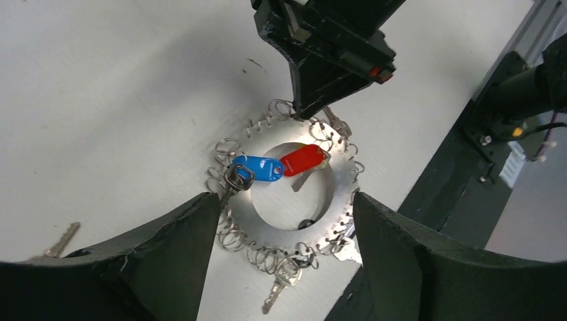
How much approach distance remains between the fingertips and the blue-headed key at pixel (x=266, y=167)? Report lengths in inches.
approx. 3.7 in
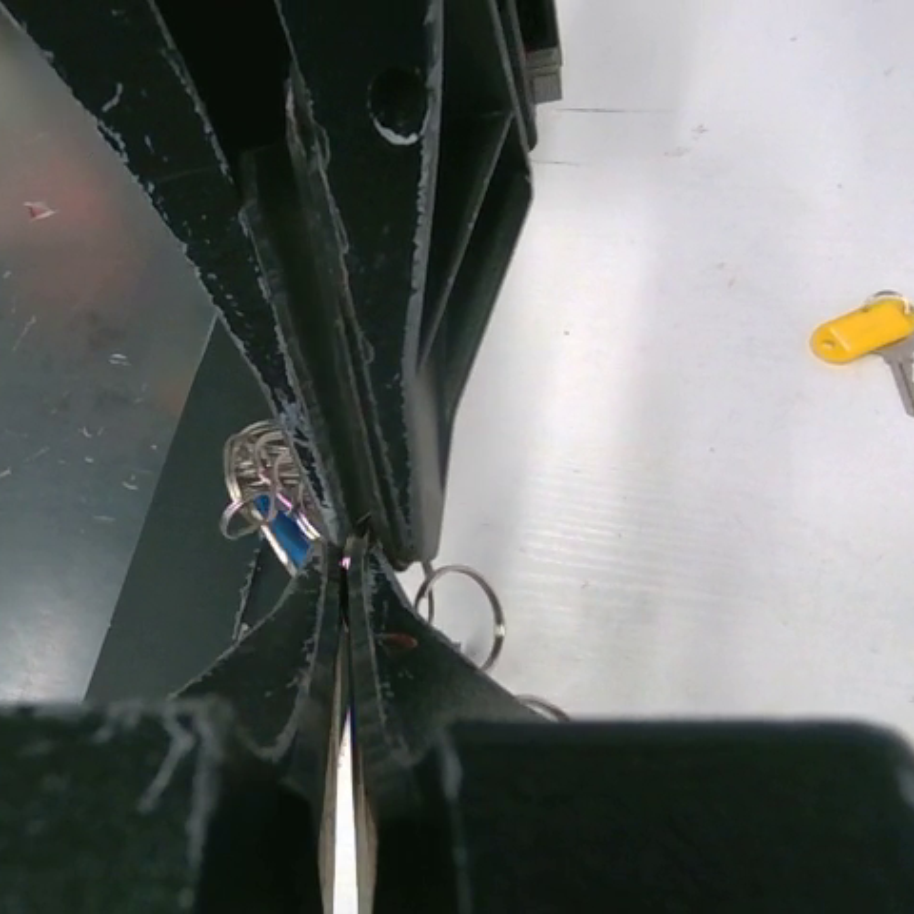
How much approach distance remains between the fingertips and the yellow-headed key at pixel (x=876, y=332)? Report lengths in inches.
approx. 8.2 in
